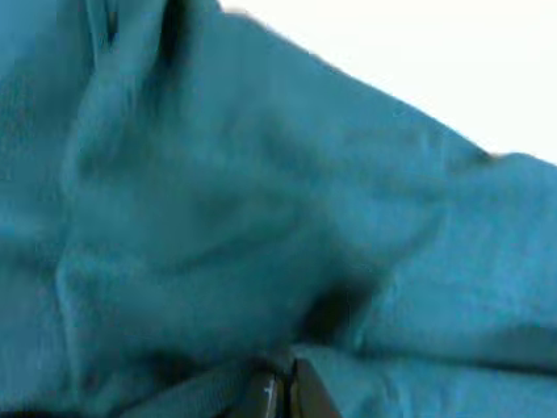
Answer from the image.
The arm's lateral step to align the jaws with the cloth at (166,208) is 0.055 m to the left.
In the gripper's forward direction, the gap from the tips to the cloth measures 0.109 m.
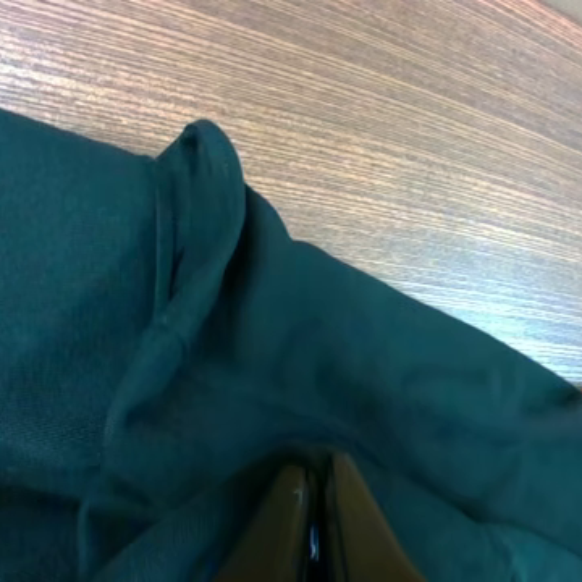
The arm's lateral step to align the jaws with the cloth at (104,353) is 0.077 m to the left.
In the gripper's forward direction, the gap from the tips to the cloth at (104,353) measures 0.086 m.
